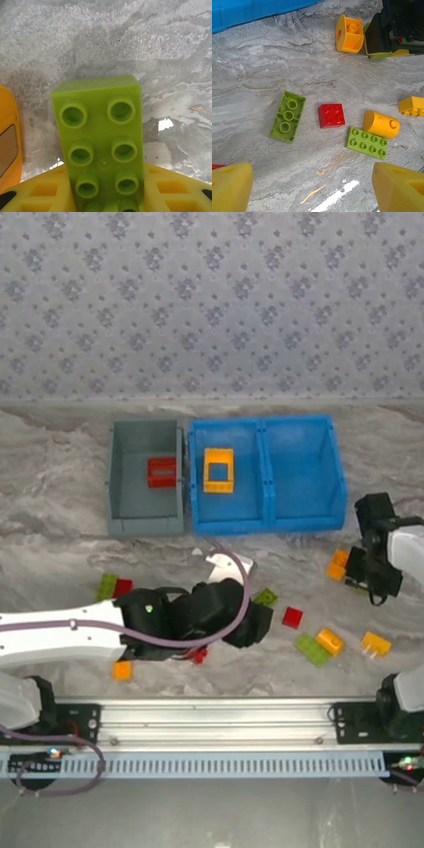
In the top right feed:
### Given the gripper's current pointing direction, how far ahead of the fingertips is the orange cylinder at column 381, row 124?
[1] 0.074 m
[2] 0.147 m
[2]

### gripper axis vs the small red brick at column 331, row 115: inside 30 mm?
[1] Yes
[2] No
[2]

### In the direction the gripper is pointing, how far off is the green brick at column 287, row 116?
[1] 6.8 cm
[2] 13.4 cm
[2]

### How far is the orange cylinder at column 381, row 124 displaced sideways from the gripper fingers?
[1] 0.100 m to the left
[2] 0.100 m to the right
[2]

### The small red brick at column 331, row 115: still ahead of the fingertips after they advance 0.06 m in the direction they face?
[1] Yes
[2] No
[1]

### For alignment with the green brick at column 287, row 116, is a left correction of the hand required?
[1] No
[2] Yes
[2]

